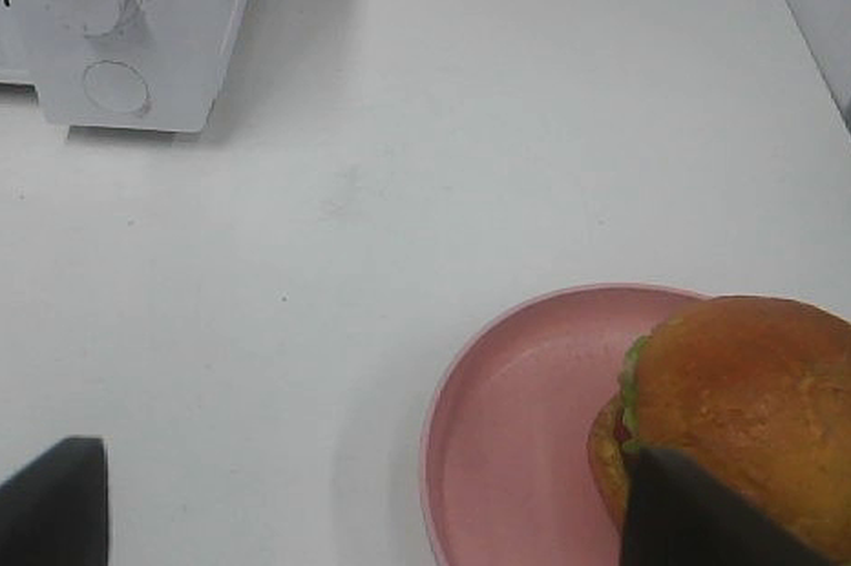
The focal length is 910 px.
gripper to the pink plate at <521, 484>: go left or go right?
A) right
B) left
A)

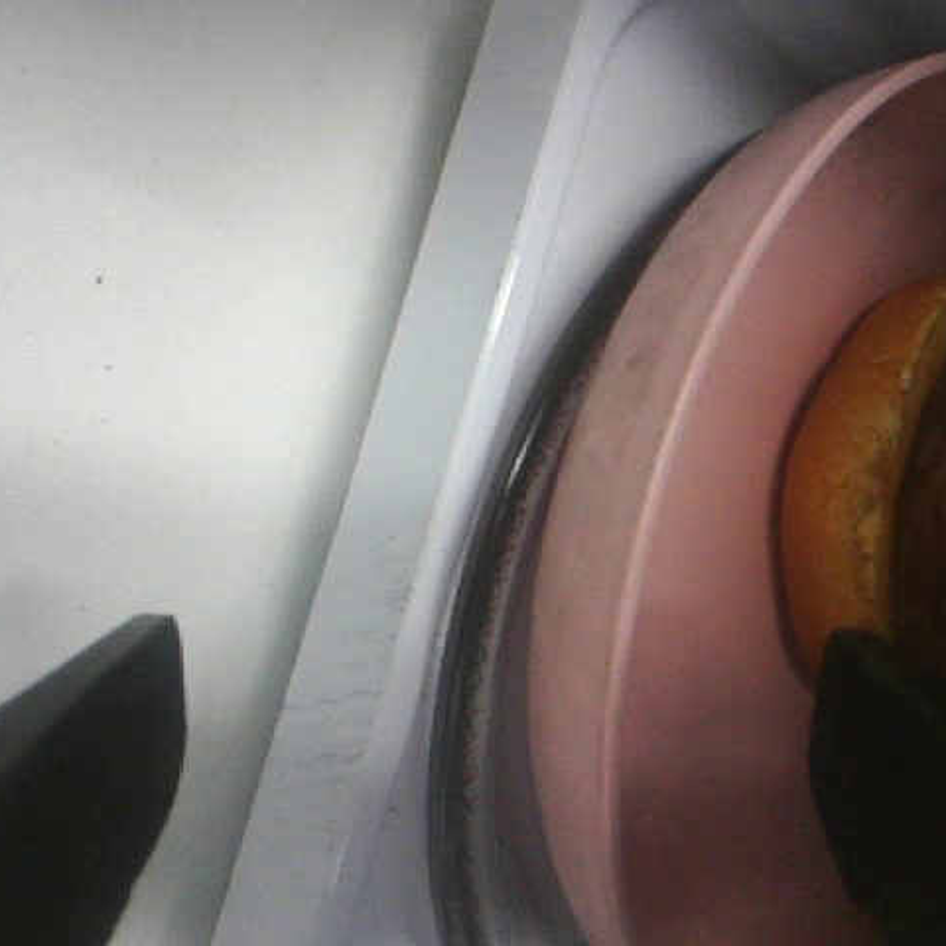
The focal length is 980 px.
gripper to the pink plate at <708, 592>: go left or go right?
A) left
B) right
B)

